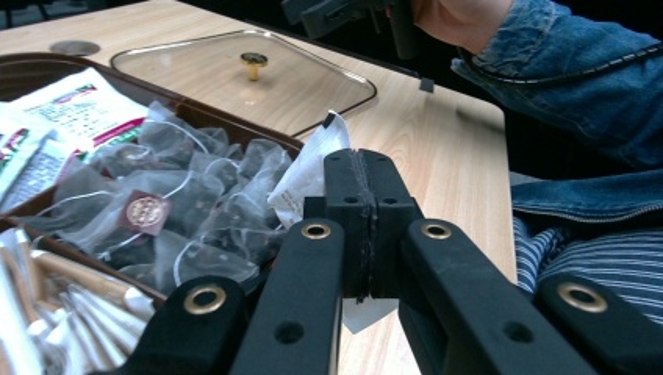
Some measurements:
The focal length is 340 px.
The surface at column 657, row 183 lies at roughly 28.7 centimetres from the camera.
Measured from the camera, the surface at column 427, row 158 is 36.6 centimetres away.
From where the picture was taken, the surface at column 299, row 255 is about 7.0 centimetres away.
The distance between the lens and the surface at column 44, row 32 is 41.6 centimetres.
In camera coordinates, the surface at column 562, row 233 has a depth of 32.8 centimetres.
